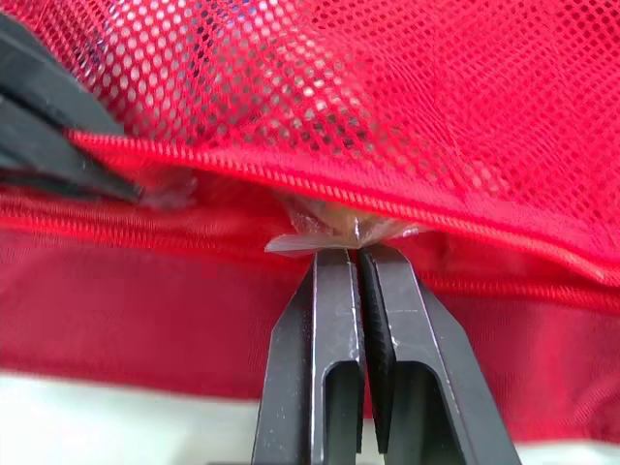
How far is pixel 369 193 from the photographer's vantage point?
0.251 feet

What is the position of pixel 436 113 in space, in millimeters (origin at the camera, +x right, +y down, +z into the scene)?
(34, -32, 103)

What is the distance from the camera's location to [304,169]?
77mm

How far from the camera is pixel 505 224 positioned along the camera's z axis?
82mm

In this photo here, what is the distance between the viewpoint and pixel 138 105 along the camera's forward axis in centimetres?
9.6

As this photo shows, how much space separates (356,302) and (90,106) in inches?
2.83

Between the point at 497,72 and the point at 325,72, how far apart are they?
61 millimetres

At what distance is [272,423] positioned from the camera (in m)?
0.053

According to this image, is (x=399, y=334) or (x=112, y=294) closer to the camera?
(x=399, y=334)

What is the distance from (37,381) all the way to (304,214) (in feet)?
0.270

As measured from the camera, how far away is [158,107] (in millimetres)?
96

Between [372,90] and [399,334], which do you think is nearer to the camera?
[399,334]

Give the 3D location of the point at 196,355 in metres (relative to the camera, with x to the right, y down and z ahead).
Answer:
(-0.030, 0.032, 0.099)

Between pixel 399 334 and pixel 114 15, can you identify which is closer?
pixel 399 334

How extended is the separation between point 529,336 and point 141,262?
0.344 ft

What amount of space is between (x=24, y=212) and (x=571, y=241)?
13.6 centimetres

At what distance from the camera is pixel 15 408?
0.094m

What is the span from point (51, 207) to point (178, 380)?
0.055 m

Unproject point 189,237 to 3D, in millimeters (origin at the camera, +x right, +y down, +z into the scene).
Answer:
(-33, 1, 102)

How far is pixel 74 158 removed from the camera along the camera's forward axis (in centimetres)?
8.2

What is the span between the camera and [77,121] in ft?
0.269
